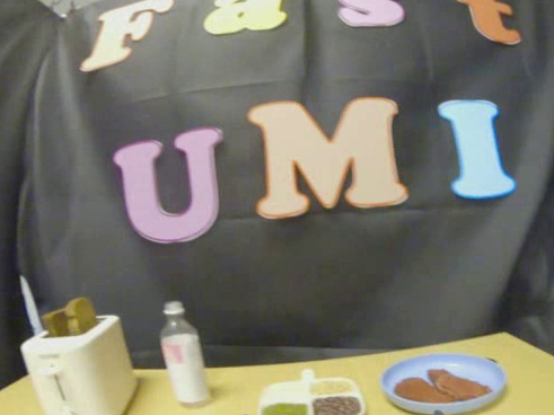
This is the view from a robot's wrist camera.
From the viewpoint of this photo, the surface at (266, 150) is 34.5 inches away.
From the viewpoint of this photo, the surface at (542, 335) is 29.8 inches away.
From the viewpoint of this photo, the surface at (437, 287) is 33.0 inches away.
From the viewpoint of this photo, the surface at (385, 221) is 34.0 inches away.
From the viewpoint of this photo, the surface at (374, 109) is 34.2 inches away.
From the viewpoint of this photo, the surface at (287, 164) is 34.3 inches away.
